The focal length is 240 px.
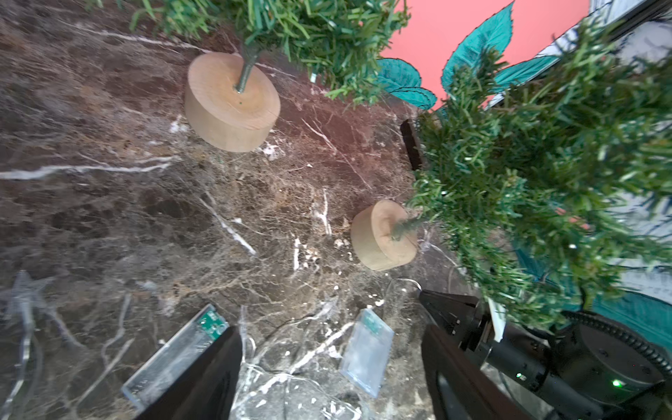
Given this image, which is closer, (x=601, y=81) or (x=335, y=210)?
(x=601, y=81)

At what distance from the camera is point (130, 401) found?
0.593ft

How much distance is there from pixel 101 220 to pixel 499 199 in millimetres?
326

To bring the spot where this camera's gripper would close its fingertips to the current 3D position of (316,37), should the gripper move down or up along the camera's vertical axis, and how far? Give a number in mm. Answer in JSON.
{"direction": "up", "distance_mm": 157}

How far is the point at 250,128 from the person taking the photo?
27.9cm

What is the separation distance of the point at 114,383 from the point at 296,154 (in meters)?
0.29

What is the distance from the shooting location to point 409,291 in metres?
0.39

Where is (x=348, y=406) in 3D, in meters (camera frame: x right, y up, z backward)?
(0.021, -0.216, -0.267)

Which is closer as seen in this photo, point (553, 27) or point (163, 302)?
point (163, 302)

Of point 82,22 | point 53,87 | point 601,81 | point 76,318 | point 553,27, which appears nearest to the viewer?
point 601,81

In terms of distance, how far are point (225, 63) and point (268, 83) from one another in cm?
5.4

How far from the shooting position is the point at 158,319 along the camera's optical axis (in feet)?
0.68

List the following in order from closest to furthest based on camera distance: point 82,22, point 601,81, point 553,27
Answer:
1. point 601,81
2. point 82,22
3. point 553,27

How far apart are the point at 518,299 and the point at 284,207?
26.9 centimetres

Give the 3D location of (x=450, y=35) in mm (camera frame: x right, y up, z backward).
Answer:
(277, 364, -542)

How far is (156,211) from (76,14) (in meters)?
0.24

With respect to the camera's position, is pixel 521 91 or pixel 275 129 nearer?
pixel 521 91

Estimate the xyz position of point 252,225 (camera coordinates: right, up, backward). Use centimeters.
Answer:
(-9.4, -2.4, -28.4)

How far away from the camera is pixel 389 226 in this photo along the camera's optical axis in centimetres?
34.3

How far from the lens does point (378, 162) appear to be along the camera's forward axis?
47.3cm

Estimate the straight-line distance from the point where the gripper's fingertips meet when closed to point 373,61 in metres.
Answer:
0.16

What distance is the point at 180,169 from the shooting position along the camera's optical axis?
0.866 ft

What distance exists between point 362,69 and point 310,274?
0.742 ft

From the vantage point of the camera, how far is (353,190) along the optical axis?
404 mm

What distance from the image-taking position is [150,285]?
0.700 feet

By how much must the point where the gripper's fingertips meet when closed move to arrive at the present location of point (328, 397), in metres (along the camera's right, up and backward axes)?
(-0.002, -0.149, -0.164)

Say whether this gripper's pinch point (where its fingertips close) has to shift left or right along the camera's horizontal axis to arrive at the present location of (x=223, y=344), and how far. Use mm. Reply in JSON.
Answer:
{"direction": "left", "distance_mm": 37}
